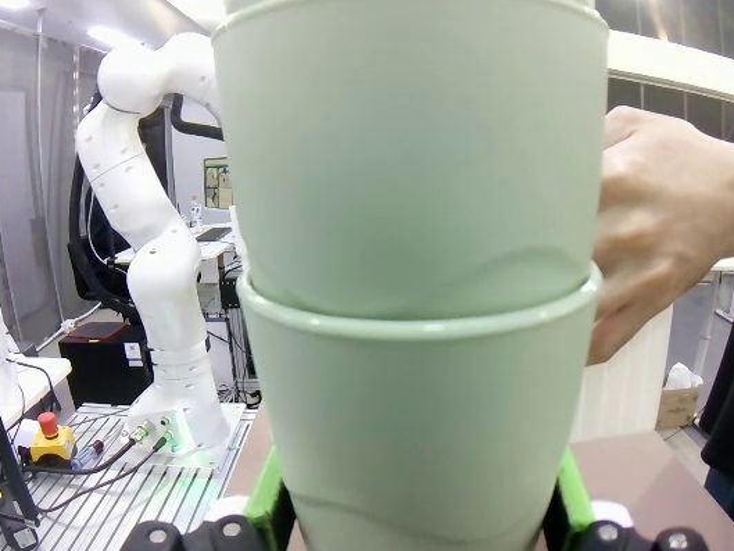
Where along the depth axis is the spot at <43, 256>, counting from the camera? Roughly is fine.
11 feet
camera distance: the spot at <709, 64> less than the spot at <185, 548>?
No
the depth at the spot at <693, 396>? Roughly is fine.
7 feet
Can you tell how far the spot at <114, 11> is from the camera? Roughly is fine.
10 feet
